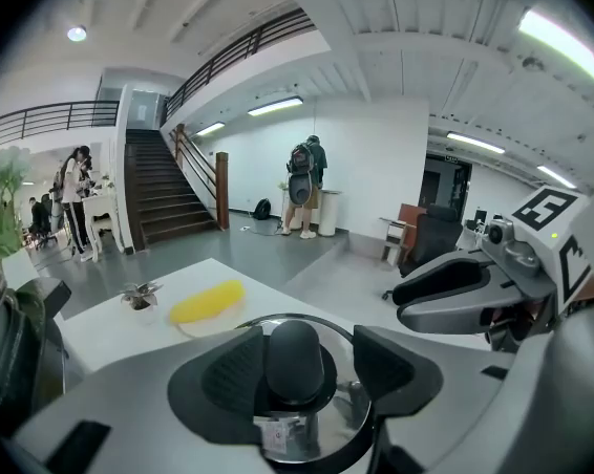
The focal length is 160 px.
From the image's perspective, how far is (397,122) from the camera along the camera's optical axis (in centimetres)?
201.3

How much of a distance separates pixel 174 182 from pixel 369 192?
3721 mm

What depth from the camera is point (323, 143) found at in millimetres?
2720

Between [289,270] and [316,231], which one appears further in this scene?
[316,231]

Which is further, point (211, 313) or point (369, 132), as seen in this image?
point (369, 132)

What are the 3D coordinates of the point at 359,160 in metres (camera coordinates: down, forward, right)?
(-1.319, 2.477, 1.046)

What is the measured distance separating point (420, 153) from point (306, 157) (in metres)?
1.806

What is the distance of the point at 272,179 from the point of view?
135.64 inches

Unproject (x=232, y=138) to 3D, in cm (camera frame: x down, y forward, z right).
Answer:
(-266.5, 383.7, -175.4)

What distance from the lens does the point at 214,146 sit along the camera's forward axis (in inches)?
167.71

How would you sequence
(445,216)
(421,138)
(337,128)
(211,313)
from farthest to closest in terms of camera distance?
1. (337,128)
2. (421,138)
3. (445,216)
4. (211,313)

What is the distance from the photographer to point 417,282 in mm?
130

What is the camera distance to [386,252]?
2234mm

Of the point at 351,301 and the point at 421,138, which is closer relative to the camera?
the point at 351,301

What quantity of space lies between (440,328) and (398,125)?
3.112 metres

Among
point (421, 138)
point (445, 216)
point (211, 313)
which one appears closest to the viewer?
point (211, 313)

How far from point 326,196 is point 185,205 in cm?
242.5

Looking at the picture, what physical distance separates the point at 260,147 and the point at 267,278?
3271 mm

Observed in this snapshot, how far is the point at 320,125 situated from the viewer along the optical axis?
8.747 feet

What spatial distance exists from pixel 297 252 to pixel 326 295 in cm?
62.6

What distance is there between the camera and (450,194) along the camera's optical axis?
3989 millimetres

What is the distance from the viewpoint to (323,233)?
2.617m

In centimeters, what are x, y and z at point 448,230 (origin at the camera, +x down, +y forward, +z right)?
(-10.5, 129.2, 161.7)
